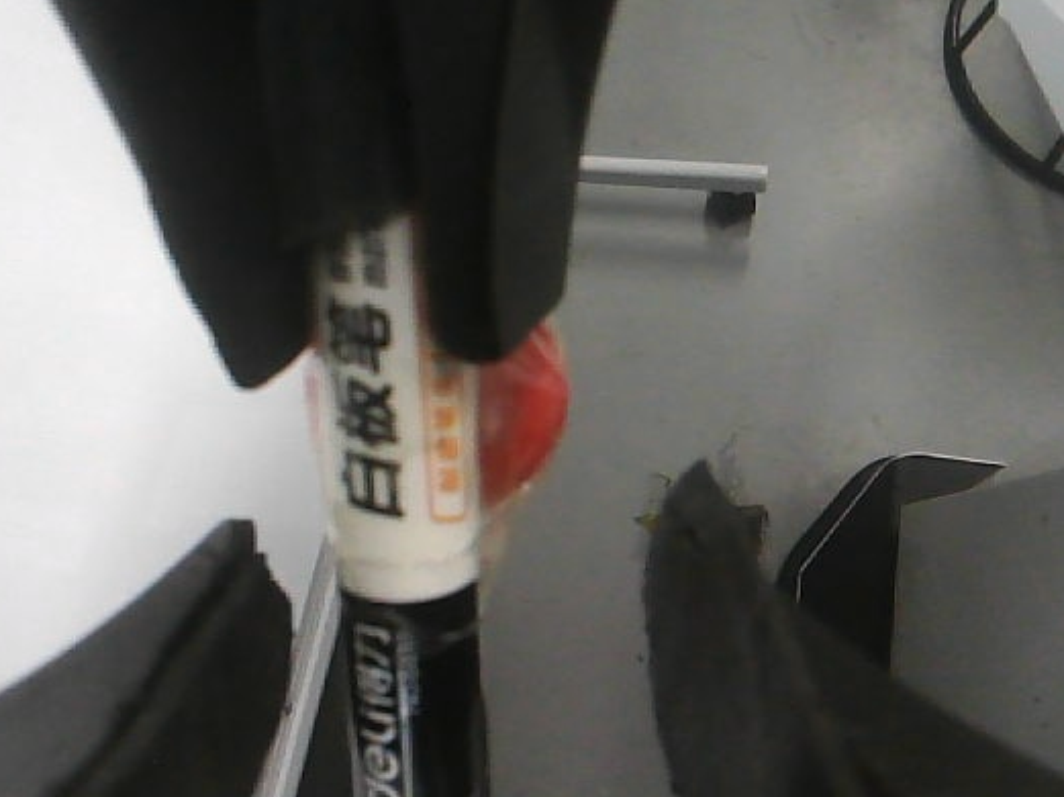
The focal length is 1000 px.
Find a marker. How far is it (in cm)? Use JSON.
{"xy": [393, 401], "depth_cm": 9.1}
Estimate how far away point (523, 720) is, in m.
1.050
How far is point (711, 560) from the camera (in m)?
0.103
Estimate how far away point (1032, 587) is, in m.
0.613
